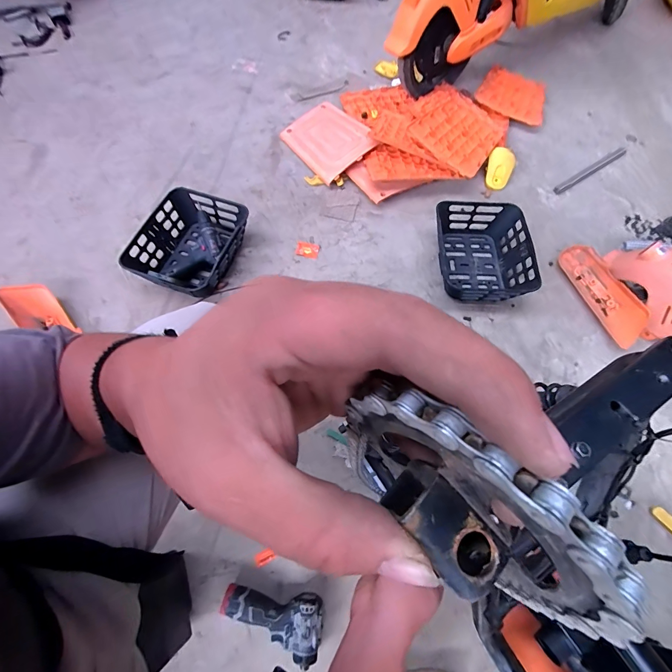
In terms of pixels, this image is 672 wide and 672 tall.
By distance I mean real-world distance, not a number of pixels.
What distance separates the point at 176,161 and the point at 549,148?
1.423m

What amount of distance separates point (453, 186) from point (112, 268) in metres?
1.141

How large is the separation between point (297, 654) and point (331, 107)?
1.614 meters

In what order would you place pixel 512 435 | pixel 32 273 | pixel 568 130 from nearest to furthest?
pixel 512 435, pixel 32 273, pixel 568 130

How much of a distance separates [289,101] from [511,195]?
1.040 metres

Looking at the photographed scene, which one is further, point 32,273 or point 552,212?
point 552,212

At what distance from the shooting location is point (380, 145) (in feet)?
3.926

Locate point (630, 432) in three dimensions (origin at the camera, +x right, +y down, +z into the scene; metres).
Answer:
(0.317, 0.104, 0.363)

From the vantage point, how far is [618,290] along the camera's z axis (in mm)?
988

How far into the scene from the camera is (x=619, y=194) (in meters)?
1.193

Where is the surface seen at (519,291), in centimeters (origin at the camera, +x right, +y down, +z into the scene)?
(49.9, -12.2, 91.5)

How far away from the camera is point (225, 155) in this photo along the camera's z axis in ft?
4.241

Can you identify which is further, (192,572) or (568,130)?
(568,130)

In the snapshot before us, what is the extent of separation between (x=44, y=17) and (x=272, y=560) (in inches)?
91.22

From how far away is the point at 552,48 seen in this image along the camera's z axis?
1.565 m

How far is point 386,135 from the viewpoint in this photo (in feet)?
3.886

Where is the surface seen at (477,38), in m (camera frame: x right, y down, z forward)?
(0.513, -1.080, 1.226)

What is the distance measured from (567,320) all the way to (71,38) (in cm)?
239.3

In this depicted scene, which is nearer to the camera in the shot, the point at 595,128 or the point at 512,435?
the point at 512,435

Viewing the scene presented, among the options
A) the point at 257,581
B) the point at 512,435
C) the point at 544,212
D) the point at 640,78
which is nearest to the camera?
the point at 512,435

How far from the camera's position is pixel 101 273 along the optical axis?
1.031m

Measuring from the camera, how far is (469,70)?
152.4 centimetres

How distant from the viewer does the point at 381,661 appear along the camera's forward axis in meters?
0.300
